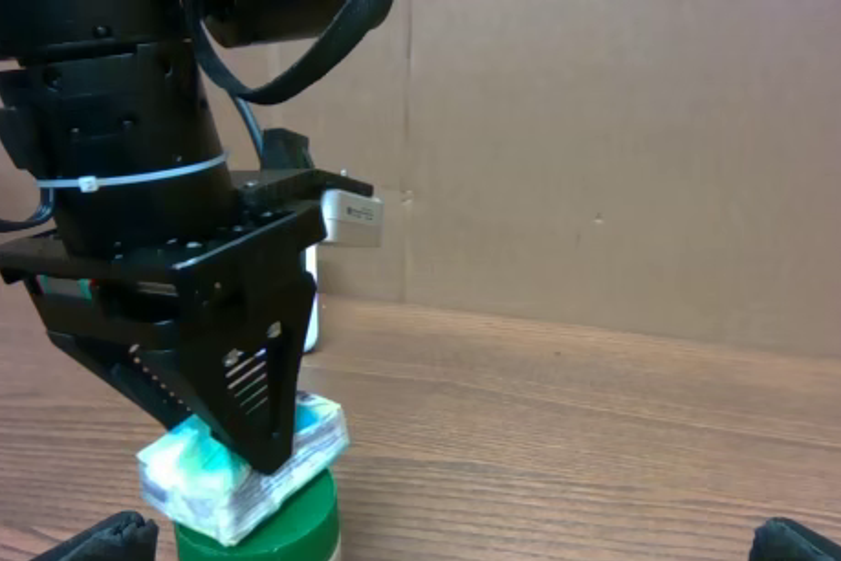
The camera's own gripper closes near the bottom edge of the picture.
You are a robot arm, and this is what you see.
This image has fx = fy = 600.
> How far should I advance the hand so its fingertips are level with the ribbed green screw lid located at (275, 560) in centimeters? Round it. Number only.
10
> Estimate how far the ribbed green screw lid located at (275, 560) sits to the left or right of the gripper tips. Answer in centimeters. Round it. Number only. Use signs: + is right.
-7
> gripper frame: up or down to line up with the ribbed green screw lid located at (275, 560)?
down
